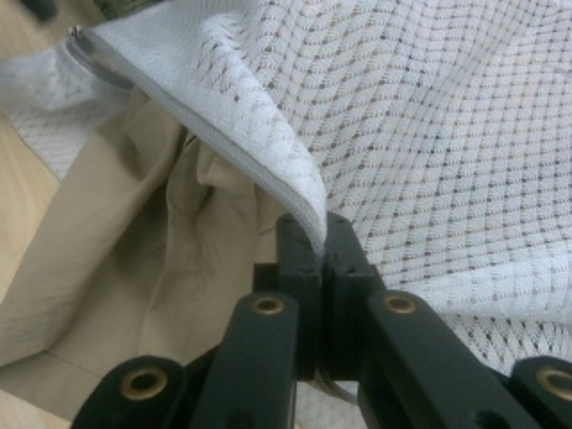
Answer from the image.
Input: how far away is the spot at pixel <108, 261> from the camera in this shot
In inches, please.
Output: 7.9 inches
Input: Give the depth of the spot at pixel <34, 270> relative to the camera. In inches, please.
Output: 7.2 inches
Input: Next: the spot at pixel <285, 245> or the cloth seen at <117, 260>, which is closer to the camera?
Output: the spot at pixel <285, 245>
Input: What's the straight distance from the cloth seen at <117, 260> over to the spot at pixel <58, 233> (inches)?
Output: 1.2 inches
